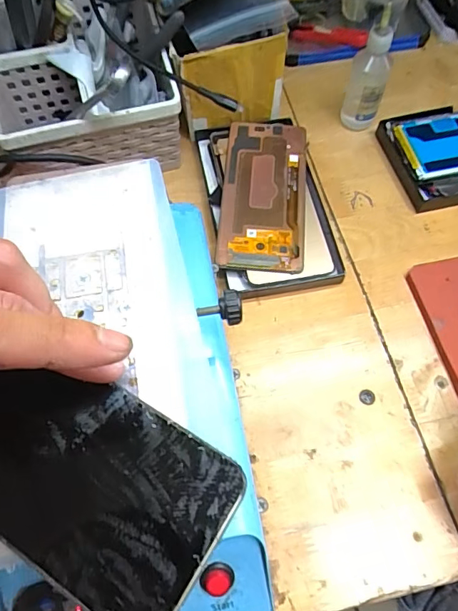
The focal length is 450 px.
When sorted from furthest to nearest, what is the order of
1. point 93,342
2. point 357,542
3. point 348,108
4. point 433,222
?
point 348,108
point 433,222
point 357,542
point 93,342

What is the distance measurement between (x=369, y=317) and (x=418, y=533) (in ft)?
0.50

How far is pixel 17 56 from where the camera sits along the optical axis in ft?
1.18

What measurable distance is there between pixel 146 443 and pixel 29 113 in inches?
14.02

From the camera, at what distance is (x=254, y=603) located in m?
0.23

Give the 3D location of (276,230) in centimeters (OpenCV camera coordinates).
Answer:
(3.9, -6.2, 36.9)

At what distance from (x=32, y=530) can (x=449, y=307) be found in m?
0.31

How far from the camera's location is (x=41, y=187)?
247 mm

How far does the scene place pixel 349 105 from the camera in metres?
0.43

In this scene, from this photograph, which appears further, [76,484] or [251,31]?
[251,31]

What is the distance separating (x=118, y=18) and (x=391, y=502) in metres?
0.45

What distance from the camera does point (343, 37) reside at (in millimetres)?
449

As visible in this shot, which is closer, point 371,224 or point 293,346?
point 293,346

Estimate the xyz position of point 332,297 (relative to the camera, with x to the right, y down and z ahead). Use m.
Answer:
(0.084, -0.007, 0.363)

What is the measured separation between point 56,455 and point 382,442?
22.3 centimetres

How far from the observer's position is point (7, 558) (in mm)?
166

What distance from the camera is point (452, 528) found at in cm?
28.8

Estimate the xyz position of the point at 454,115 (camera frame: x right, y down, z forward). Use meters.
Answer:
(0.206, -0.174, 0.409)

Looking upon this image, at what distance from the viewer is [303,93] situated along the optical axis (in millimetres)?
458

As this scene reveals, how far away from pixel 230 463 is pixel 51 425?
0.245ft

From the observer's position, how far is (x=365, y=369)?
335mm

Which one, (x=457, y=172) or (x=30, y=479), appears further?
(x=457, y=172)

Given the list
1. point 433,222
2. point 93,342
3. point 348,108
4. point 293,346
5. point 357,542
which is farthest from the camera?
point 348,108
